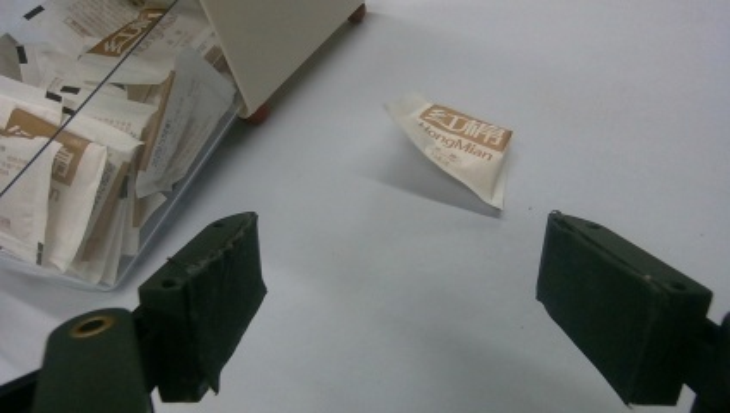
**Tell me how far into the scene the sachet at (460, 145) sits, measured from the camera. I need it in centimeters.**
Close to 17.3 cm.

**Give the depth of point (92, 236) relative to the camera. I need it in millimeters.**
It's 143 mm away.

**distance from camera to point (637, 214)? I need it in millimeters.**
Approximately 153 mm.

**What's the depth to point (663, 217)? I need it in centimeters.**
15.1 cm.

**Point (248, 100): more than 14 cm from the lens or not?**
Yep.

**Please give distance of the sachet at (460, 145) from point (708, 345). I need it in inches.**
About 4.9 in.

